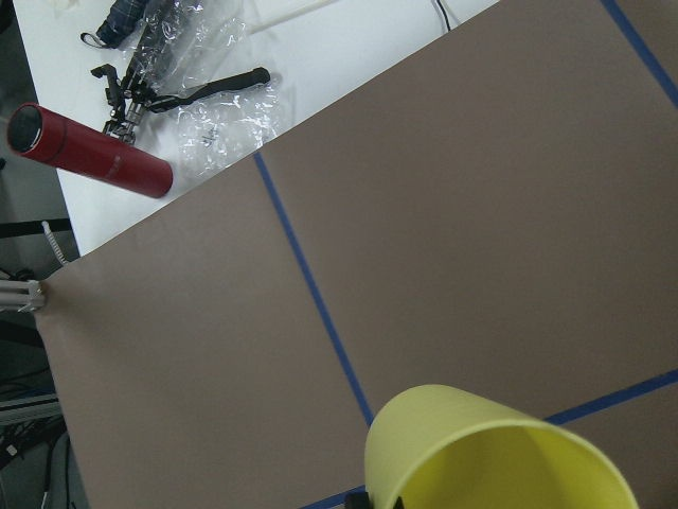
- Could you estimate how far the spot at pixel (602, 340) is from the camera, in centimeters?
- The depth is 44.5cm.
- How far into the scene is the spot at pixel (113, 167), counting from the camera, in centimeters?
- Maybe 65.2cm.
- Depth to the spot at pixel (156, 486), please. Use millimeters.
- I'd estimate 591mm.
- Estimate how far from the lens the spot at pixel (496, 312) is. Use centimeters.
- The spot at pixel (496, 312) sits about 47.9cm away.
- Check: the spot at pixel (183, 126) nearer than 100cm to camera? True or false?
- true
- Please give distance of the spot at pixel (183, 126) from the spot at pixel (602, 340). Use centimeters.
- Roughly 62.4cm in a straight line.
